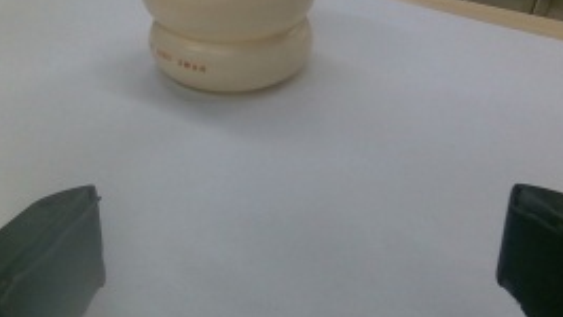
**Question:** The point at (x=89, y=178) — depth? Reply in plain English.
**Answer:** The depth of the point at (x=89, y=178) is 212 mm.

**Question:** Find the real distance, not the image one, between the point at (x=443, y=254) and the point at (x=489, y=100). Reply in plain English.
**Answer:** The direct distance between the point at (x=443, y=254) and the point at (x=489, y=100) works out to 133 mm.

**Question:** Compute the depth of the point at (x=443, y=254) in camera coordinates. Reply in plain English.
**Answer:** From where the picture was taken, the point at (x=443, y=254) is about 183 mm away.

**Question:** how far away is the point at (x=489, y=100) from the camera in this shot
Reply in plain English.
**Answer:** The photo places the point at (x=489, y=100) at a depth of 277 mm.

**Question:** Could you work out the distance between the point at (x=464, y=5) and the point at (x=191, y=222)? Reply in plain English.
**Answer:** Measured in 3D, the distance from the point at (x=464, y=5) to the point at (x=191, y=222) is 387 mm.

**Question:** For my depth test, please say which of the point at (x=191, y=222) and the point at (x=464, y=5) is the farther object. Reply in plain English.
**Answer:** Of the point at (x=191, y=222) and the point at (x=464, y=5), the one sitting further away is the point at (x=464, y=5).

**Question:** Please compute the straight-line distance between the point at (x=132, y=119) and the point at (x=373, y=41). Reply in plain English.
**Answer:** The distance from the point at (x=132, y=119) to the point at (x=373, y=41) is 183 mm.

